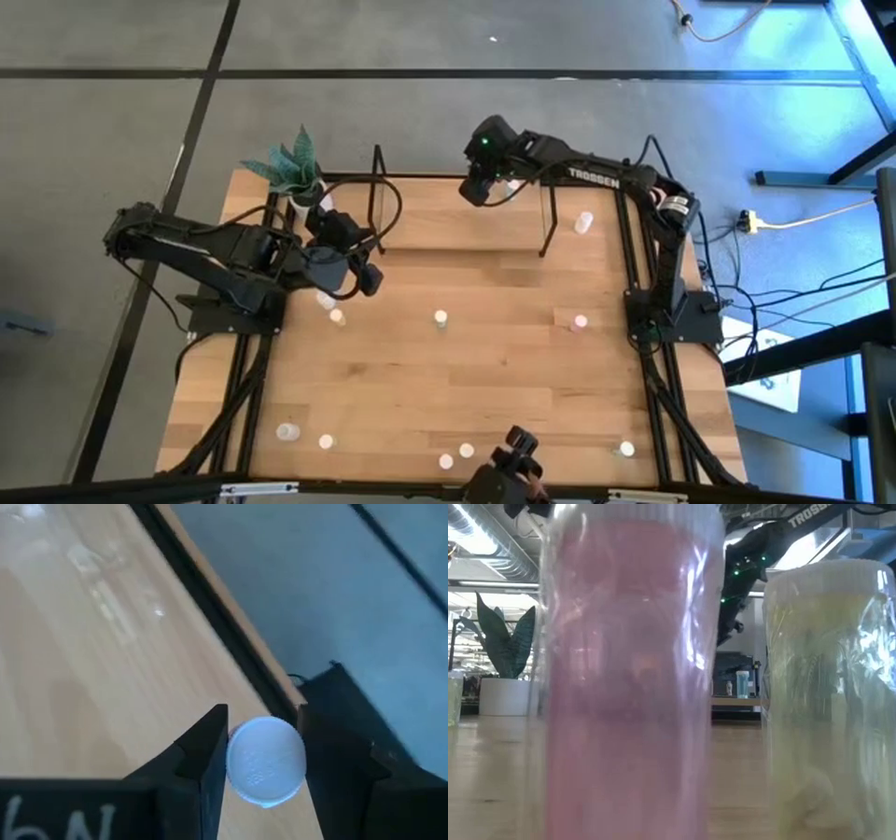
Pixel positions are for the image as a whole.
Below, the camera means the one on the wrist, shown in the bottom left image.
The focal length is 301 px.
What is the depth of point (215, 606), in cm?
23.7
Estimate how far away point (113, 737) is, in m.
0.18
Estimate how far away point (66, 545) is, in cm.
21.3
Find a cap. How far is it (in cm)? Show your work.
Position in the image: (267, 763)
Opposite edges: (266, 716), (266, 808)
Size in pixels = 808 − 716 = 92 px
Physical size ≈ 2.8 cm
Depth = focal length × physical size / size in pixels = 301 × 2.8 / 92 = 9.2 cm
